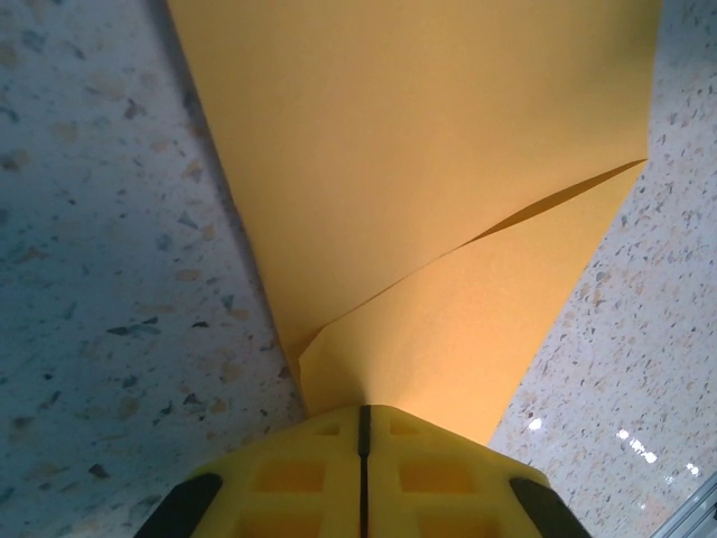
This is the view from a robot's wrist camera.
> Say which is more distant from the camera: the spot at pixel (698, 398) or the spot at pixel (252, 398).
the spot at pixel (698, 398)
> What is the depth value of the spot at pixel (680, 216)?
approximately 12.8 cm
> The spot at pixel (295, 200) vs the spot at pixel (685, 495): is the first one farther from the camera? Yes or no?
no
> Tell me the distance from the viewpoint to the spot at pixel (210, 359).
approximately 7.2 cm
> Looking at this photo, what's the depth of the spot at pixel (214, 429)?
approximately 7.8 cm
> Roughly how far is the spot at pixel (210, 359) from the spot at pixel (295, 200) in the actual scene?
approximately 3.0 cm
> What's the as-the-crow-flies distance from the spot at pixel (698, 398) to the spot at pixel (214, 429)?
approximately 21.2 cm
